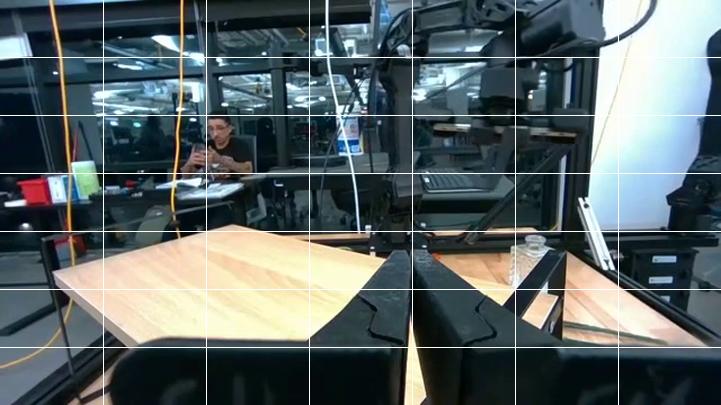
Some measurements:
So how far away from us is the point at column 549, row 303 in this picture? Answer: 0.25 m
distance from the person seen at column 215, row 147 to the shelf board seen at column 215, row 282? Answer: 2.76 m
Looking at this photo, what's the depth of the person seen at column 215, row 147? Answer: 2.82 m
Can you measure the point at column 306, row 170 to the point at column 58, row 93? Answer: 3.51 m
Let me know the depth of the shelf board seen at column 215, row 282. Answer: 0.31 m
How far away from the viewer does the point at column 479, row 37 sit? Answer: 0.52 m
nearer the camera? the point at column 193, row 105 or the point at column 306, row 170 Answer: the point at column 306, row 170
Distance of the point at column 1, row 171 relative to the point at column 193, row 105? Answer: 1.89 m
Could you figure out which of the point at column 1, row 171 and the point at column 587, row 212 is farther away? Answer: the point at column 1, row 171
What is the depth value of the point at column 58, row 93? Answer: 3.33 m
